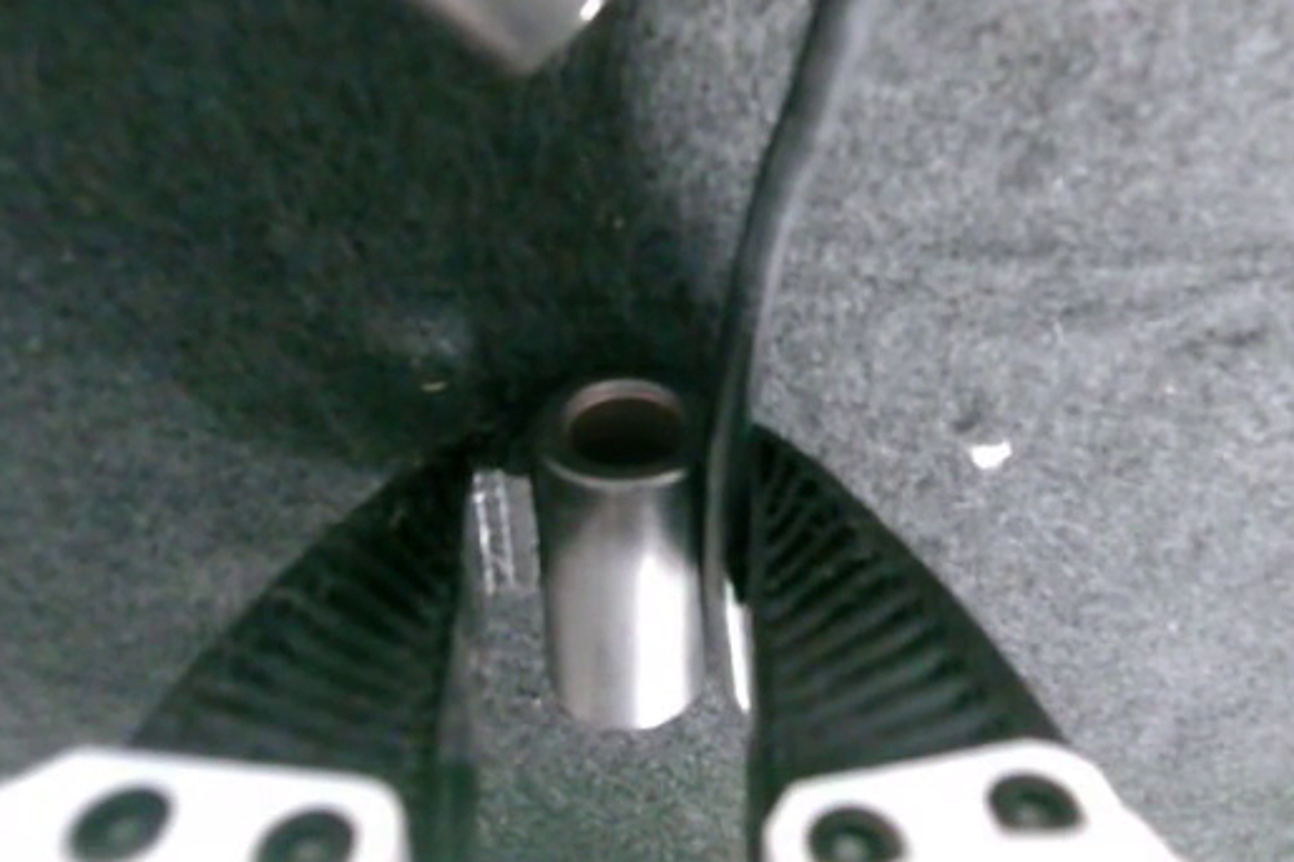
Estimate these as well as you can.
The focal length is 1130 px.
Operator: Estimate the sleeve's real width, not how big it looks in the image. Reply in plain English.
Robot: My estimate is 1.7cm.
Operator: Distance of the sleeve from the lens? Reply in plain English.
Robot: Close to 11.8cm.
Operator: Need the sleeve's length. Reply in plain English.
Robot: close to 4.2cm
